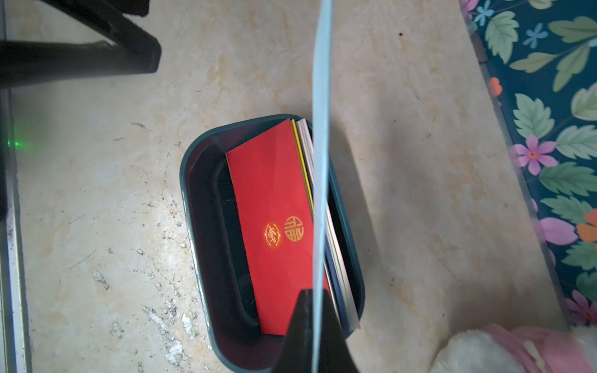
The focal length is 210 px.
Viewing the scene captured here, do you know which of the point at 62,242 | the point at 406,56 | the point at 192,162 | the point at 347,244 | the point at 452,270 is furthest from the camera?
the point at 406,56

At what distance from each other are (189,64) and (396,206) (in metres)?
0.368

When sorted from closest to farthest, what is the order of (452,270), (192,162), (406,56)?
(192,162) → (452,270) → (406,56)

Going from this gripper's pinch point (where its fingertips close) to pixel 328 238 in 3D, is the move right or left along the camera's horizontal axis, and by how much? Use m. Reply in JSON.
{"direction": "right", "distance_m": 0.023}

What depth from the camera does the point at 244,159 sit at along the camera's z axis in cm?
25.7

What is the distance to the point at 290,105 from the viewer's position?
0.319 metres

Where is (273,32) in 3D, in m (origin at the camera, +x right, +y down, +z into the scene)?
(-0.053, -0.222, 0.333)

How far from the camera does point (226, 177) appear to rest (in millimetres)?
287

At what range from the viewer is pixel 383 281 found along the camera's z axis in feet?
0.987

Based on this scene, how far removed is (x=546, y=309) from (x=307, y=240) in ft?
1.353

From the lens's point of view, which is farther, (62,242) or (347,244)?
(62,242)

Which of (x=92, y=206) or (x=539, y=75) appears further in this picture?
(x=539, y=75)

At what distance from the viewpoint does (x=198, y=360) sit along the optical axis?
25.7cm

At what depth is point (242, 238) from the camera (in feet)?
0.916

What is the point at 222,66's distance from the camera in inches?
12.36

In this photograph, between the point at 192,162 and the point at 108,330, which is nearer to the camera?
the point at 192,162

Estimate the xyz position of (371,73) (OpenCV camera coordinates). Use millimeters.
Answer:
(108, -167, 346)

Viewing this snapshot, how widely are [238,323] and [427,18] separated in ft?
1.795

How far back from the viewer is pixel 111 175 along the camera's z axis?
0.898ft

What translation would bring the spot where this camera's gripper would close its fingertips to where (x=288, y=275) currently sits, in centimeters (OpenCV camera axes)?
(-2.0, 4.5, 13.5)

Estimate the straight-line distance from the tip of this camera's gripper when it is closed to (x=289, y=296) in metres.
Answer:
0.152

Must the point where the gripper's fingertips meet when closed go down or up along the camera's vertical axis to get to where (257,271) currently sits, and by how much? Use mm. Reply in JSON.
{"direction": "down", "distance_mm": 51}

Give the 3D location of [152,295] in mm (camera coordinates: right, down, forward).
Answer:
(-193, 132, 261)

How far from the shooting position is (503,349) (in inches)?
9.13

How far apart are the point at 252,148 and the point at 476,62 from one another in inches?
16.94

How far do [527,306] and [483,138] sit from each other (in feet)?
0.842

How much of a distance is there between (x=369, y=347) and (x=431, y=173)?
0.841 ft
